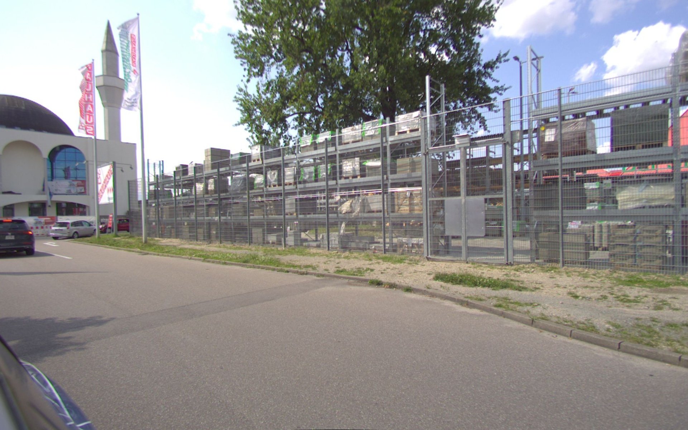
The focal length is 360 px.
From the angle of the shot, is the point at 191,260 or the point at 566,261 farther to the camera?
the point at 191,260

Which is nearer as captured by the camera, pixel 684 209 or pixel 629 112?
pixel 684 209

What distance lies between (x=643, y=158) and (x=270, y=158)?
1278 cm

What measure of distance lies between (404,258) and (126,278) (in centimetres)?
740

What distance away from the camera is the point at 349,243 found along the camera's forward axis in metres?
13.4

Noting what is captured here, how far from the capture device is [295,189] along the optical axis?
1505 cm

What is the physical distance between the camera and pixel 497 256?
419 inches

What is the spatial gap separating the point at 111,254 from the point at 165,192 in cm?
1114

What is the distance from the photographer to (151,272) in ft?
32.3

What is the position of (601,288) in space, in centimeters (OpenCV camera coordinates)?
(456, 126, 621)

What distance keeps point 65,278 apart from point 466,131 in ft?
35.7

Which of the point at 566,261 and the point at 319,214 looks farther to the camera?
the point at 319,214

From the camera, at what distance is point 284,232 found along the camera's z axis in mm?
14777

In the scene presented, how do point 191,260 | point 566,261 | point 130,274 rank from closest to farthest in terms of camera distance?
point 566,261 < point 130,274 < point 191,260

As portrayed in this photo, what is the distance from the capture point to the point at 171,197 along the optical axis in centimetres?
2180

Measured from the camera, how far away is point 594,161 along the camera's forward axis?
8.33 m

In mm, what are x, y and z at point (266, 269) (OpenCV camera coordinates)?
(-2039, 1529, 10107)

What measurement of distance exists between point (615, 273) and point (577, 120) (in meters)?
3.58

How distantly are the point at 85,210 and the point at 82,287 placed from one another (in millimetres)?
47074

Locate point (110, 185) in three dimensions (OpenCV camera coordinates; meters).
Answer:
(-16.77, -2.01, 26.34)

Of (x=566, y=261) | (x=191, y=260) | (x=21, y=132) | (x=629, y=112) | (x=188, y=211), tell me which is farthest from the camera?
(x=21, y=132)

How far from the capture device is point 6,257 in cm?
1428

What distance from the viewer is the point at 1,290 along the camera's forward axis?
7500mm
